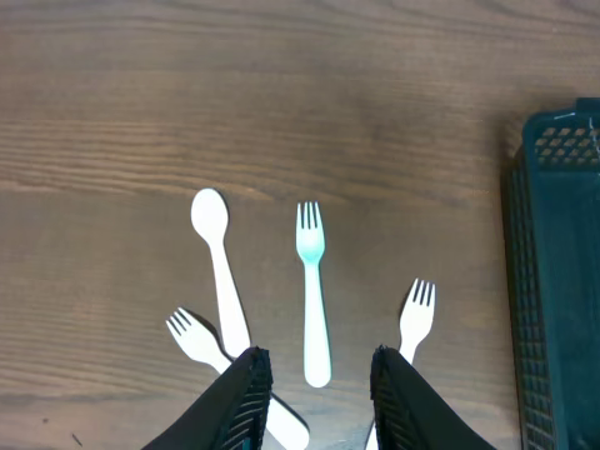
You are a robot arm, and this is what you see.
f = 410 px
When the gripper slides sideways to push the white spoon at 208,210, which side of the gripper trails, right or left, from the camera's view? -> right
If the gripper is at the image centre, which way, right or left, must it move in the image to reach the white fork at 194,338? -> left
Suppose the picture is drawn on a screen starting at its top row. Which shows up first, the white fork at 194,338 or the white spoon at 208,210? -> the white spoon
